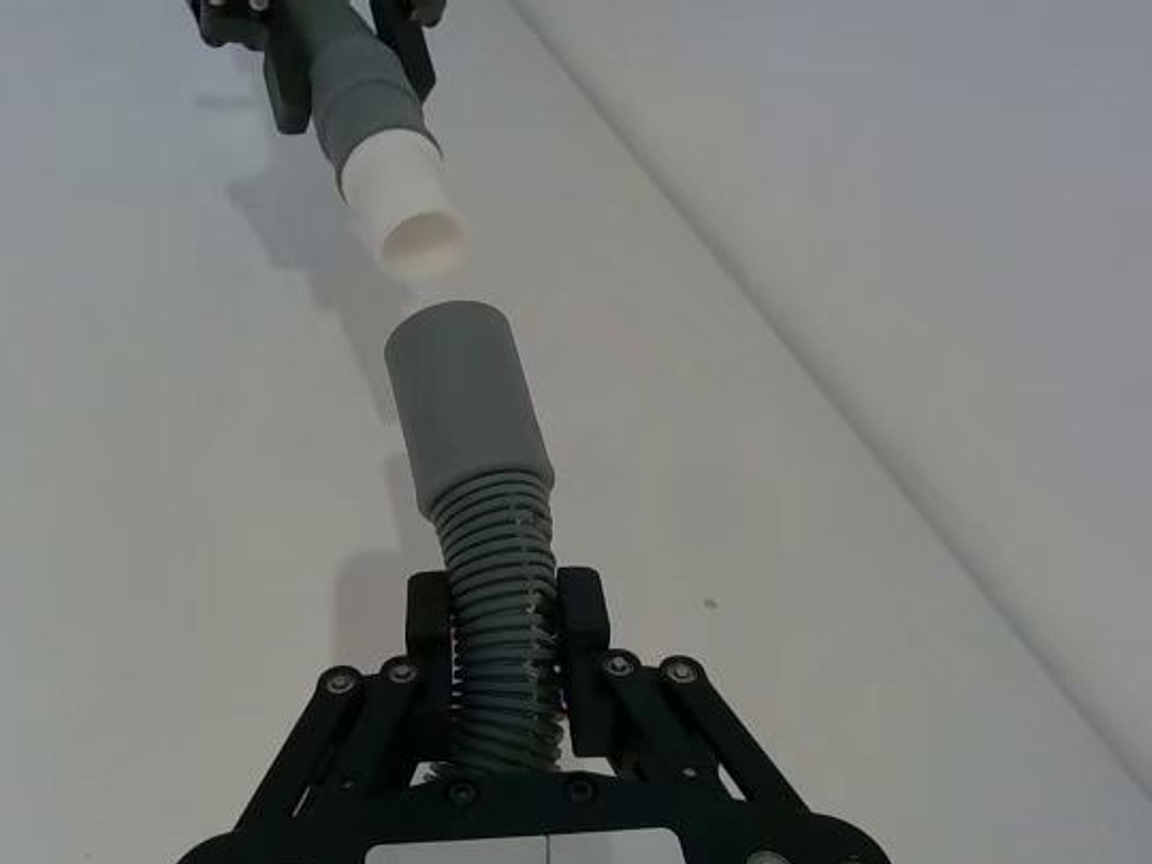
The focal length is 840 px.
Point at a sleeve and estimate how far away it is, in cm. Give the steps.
Location: (466, 408)
Endpoints: (402, 421), (528, 390)
Size in pixels = √((528 − 402)² + (421 − 390)²) = 130 px
Actual size ≈ 2.6 cm
Depth = focal length × actual size ÷ size in pixels = 840 × 2.6 ÷ 130 = 16.8 cm
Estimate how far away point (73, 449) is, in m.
0.295
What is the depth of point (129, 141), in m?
0.374
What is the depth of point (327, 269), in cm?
36.9
